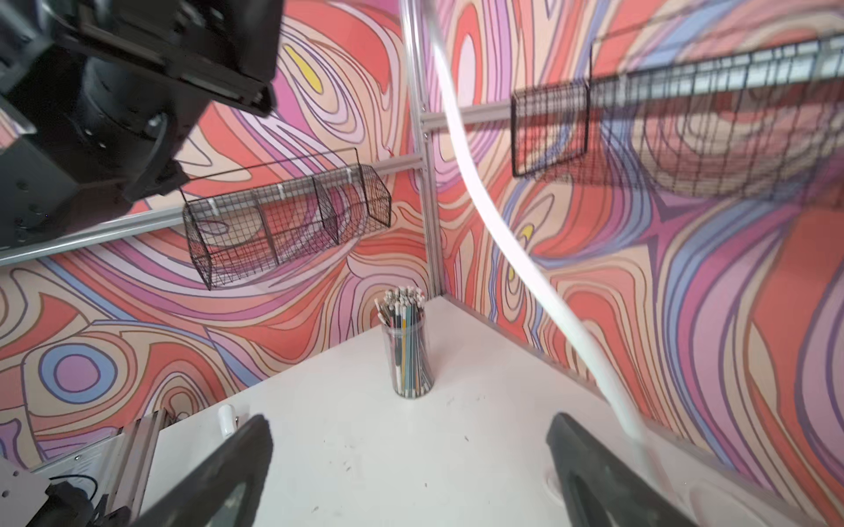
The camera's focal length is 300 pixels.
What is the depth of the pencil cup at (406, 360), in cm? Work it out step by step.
Actual size ≈ 7.3 cm
Endpoints: (388, 363), (427, 357)
Apparent size = √((427 - 388)² + (363 - 357)²) = 39 px
Depth = focal length × actual size / apparent size = 300 × 7.3 / 39 = 56.2 cm
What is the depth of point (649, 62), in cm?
37.5
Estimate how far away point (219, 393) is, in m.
0.680
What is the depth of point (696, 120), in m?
0.352
